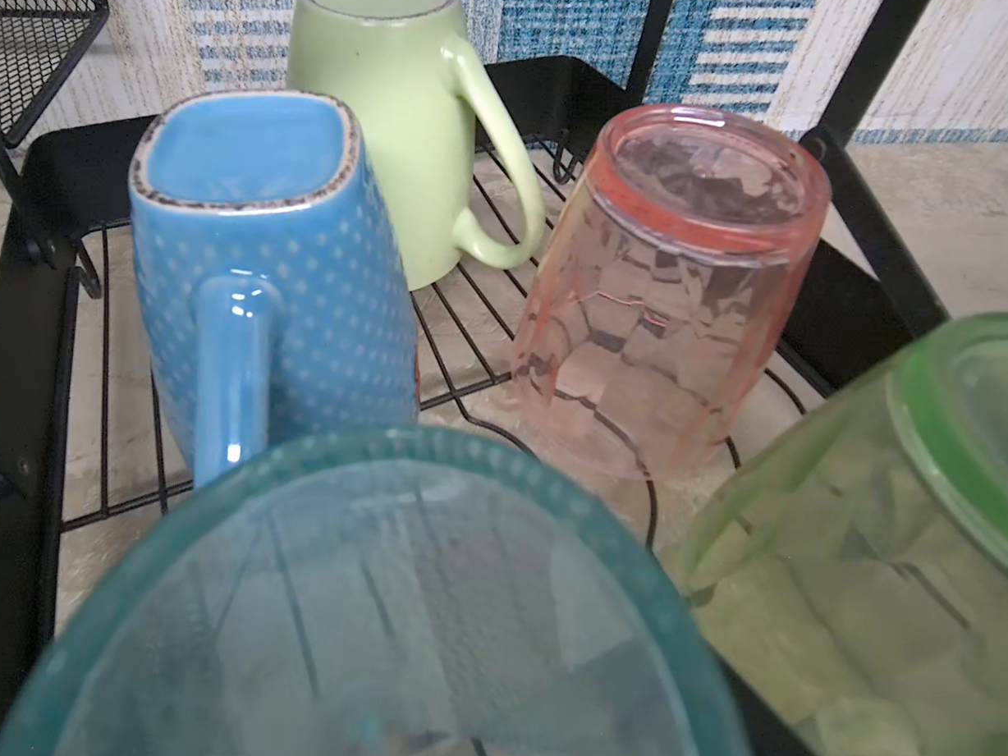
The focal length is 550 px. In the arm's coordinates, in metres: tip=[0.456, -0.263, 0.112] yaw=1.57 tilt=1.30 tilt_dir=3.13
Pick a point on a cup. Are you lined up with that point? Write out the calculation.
Cup: pixel (379, 48)
Where the gripper would land if lowered straight down: (405, 750)
Offset right in the picture ≈ -0.015 m
Offset up in the picture ≈ 0.148 m
Picture right, in the arm's axes = (cos(yaw), sin(yaw)) = (cos(1.57), sin(1.57)) = (0.001, 1.000)
Picture up, in the arm's axes = (-sin(yaw), cos(yaw)) = (-1.000, 0.001)
Move = offset right × picture right + offset up × picture up = -0.015 × (0.001, 1.000) + 0.148 × (-1.000, 0.001) = (-0.148, -0.015) m
Goal = tip + move = (0.456, -0.263) + (-0.148, -0.015) = (0.308, -0.278) m
Length of the move = √((-0.148)² + (-0.015)²) = 0.149 m
Lined up (within 0.02 m)? 0.149 ≥ 0.02, so no
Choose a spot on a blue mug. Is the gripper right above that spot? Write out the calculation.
Blue mug: pixel (270, 273)
Where the gripper would land if lowered straight down: (405, 750)
Offset right in the picture ≈ -0.031 m
Offset up in the picture ≈ 0.047 m
Picture right, in the arm's axes = (cos(yaw), sin(yaw)) = (cos(1.57), sin(1.57)) = (0.001, 1.000)
Picture up, in the arm's axes = (-sin(yaw), cos(yaw)) = (-1.000, 0.001)
Move = offset right × picture right + offset up × picture up = -0.031 × (0.001, 1.000) + 0.047 × (-1.000, 0.001) = (-0.047, -0.031) m
Goal = tip + move = (0.456, -0.263) + (-0.047, -0.031) = (0.409, -0.294) m
Length of the move = √((-0.047)² + (-0.031)²) = 0.056 m
Lined up (within 0.02 m)? 0.056 ≥ 0.02, so no
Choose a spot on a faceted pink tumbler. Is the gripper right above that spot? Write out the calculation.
Faceted pink tumbler: pixel (686, 235)
Where the gripper would land if lowered straight down: (405, 750)
Offset right in the picture ≈ 0.064 m
Offset up in the picture ≈ 0.075 m
Picture right, in the arm's axes = (cos(yaw), sin(yaw)) = (cos(1.57), sin(1.57)) = (0.001, 1.000)
Picture up, in the arm's axes = (-sin(yaw), cos(yaw)) = (-1.000, 0.001)
Move = offset right × picture right + offset up × picture up = 0.064 × (0.001, 1.000) + 0.075 × (-1.000, 0.001) = (-0.075, 0.064) m
Goal = tip + move = (0.456, -0.263) + (-0.075, 0.064) = (0.381, -0.199) m
Length of the move = √((-0.075)² + 0.064²) = 0.099 m
Lined up (within 0.02 m)? 0.099 ≥ 0.02, so no
